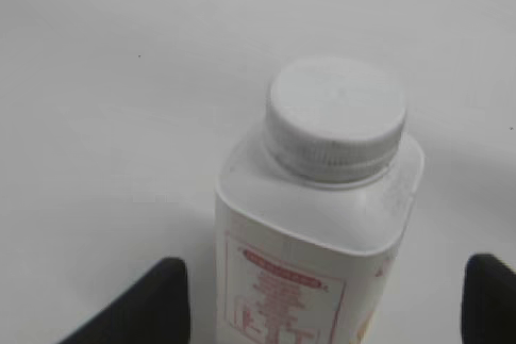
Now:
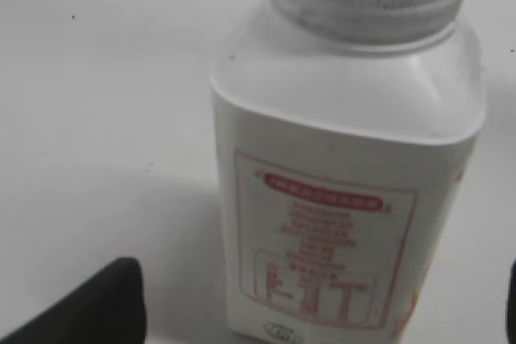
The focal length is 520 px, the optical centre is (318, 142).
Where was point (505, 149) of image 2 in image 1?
[477, 224]
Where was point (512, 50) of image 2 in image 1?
[508, 130]
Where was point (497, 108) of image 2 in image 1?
[479, 184]
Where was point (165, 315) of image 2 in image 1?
hidden
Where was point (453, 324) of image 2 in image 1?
out of view
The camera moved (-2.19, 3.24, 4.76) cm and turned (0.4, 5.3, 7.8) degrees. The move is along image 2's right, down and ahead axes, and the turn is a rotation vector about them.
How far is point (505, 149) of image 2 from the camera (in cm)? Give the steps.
Match in image 1: (477, 224)
Lens distortion: small
Without the rotation = (477, 224) rotated by (-0.4, -5.3, -7.8) degrees = (436, 207)
Shift in x = 436 - 505 = -69 px
Pixels from centre = 436 - 318 = 118 px
Depth = (focal length * move right - pixels from centre * move ahead) / shift = (520 * (-2.19) - 118 * 4.76) / (-69) = (-1138.8 - 561.68) / (-69) = -1700.48 / (-69) = 24.6 cm
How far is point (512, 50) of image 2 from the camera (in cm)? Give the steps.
Match in image 1: (508, 130)
Lens distortion: small
Without the rotation = (508, 130) rotated by (-0.4, -5.3, -7.8) degrees = (452, 112)
Shift in y = 112 - 50 = 62 px
Pixels from centre = 112 - 142 = -30 px
Depth = (focal length * move down - pixels from centre * move ahead) / shift = (520 * 3.24 - (-30) * 4.76) / 62 = (1684.8 - (-142.8)) / 62 = 1827.6 / 62 = 29.5 cm
